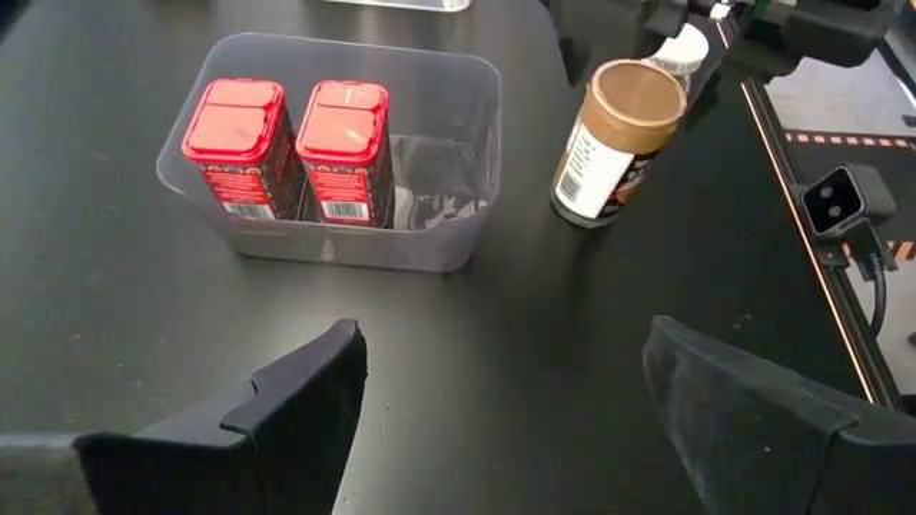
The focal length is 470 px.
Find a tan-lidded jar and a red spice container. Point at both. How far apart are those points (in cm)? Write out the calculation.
Tan-lidded jar: pixel (634, 106), depth ≈ 28.4 cm
Red spice container: pixel (239, 136), depth ≈ 26.7 cm
Difference in the image plane ≈ 23.7 cm
Depth difference = 28.4 − 26.7 = 1.7 cm
Straight-line distance = √(difference in the image plane² + depth difference²) = √(23.7² + 1.7²) = 23.8 cm
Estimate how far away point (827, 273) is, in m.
0.365
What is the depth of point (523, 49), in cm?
46.5
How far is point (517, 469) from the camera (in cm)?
27.9
